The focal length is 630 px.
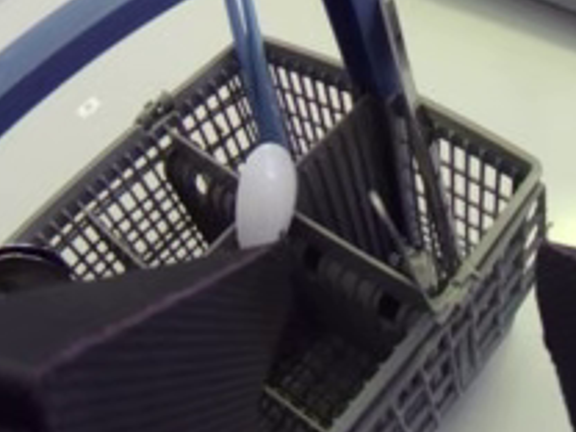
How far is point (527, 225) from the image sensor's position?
207 mm

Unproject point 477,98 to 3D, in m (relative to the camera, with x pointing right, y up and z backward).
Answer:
(0.120, 0.073, -0.379)

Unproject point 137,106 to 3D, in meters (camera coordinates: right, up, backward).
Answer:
(-0.113, 0.077, -0.453)

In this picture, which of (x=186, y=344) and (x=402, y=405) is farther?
(x=402, y=405)

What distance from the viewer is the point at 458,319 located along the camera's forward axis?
193 millimetres

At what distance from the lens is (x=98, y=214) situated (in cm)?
25.0

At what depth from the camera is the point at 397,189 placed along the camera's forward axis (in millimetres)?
269

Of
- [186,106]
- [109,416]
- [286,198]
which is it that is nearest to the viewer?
[109,416]

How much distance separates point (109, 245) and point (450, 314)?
5.23 inches

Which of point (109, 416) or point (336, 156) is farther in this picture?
point (336, 156)

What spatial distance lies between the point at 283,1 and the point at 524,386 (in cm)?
35.2

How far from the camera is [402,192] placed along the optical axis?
0.885 ft

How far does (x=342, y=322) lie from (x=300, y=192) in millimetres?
59

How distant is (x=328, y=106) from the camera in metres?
0.27

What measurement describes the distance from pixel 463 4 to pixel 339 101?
229mm

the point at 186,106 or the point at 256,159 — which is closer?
the point at 256,159

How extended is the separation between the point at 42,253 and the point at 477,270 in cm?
15.7

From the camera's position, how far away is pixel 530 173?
197mm

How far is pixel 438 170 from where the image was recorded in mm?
232

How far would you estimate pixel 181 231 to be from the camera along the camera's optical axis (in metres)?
0.31

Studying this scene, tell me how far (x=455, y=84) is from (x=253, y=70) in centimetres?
17.2

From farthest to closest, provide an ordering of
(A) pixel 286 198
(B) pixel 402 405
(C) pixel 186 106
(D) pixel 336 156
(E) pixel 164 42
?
(E) pixel 164 42 > (C) pixel 186 106 > (D) pixel 336 156 > (A) pixel 286 198 > (B) pixel 402 405

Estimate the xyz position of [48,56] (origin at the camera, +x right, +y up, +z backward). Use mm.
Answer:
(-53, 32, -126)
